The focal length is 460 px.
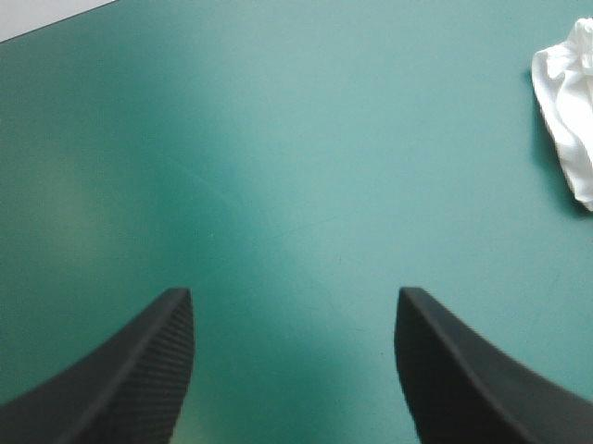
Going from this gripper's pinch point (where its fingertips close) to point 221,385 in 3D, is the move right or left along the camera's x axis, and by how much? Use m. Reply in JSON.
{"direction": "left", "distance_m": 0.060}

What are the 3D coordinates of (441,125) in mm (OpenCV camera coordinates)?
(142, -71, 439)

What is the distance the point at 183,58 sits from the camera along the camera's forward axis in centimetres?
48.0

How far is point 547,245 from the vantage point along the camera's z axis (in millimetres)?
399

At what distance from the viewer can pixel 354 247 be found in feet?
1.341

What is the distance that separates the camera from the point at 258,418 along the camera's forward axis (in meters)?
0.371

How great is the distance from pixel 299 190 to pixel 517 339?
0.221m

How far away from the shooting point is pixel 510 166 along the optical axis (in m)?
0.423

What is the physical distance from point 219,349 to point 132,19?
0.357 m

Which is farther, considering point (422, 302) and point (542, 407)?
point (422, 302)

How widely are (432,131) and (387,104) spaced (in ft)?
0.164

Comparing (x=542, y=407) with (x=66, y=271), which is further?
(x=66, y=271)

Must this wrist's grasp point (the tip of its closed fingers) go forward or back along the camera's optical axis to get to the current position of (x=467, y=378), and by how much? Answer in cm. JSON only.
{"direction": "back", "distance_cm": 4.3}

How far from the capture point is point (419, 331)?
0.329 feet

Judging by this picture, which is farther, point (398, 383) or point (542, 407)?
point (398, 383)

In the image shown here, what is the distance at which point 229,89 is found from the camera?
1.526ft

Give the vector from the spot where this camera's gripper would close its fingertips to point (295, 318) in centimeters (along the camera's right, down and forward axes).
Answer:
(0.1, 7.1, 27.3)

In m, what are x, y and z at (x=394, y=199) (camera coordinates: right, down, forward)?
(0.093, 0.000, 0.420)

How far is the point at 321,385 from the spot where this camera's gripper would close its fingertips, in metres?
0.284

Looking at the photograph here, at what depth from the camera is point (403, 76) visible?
0.458 metres

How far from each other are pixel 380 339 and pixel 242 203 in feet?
0.563

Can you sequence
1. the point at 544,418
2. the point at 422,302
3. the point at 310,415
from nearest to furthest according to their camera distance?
the point at 544,418
the point at 422,302
the point at 310,415

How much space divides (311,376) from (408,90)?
28.2 centimetres

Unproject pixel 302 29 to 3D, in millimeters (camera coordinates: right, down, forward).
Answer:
(10, -179, 481)

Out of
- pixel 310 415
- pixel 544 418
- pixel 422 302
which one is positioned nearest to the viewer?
pixel 544 418

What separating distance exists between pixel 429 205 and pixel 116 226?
0.288 metres

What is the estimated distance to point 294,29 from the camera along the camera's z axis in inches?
18.98
